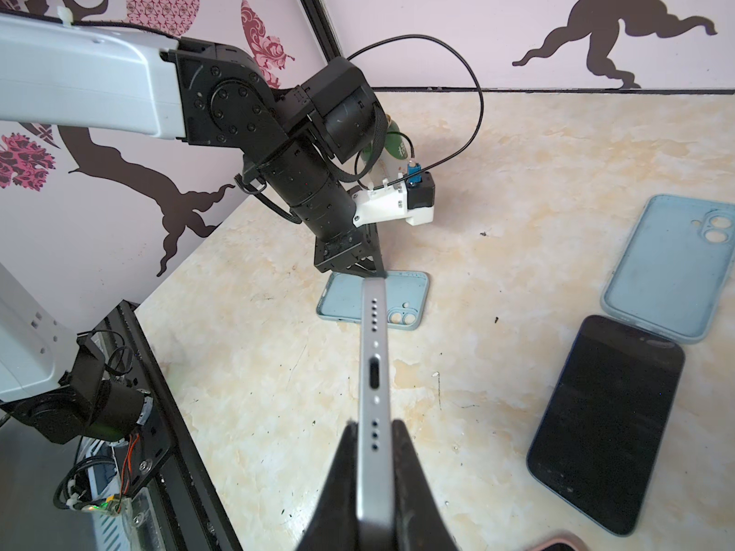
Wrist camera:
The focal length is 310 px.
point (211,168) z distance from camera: 28 in
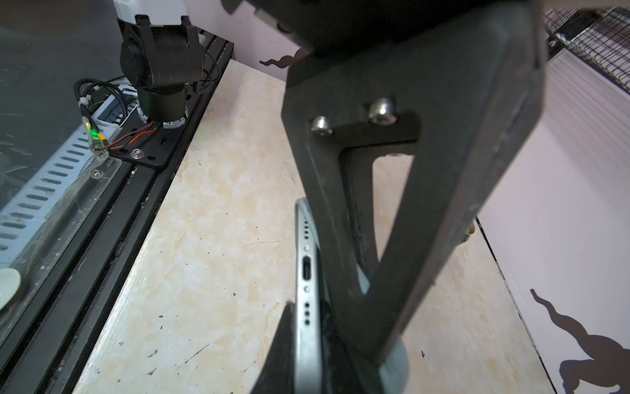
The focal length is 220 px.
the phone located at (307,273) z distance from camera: 3 in
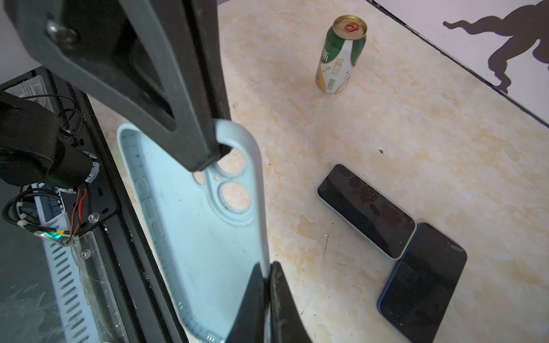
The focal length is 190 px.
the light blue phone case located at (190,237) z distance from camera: 4 in
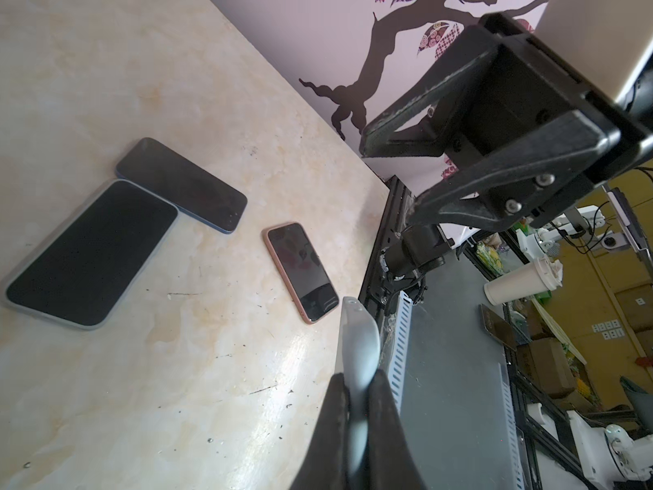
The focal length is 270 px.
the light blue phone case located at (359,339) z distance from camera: 4 in
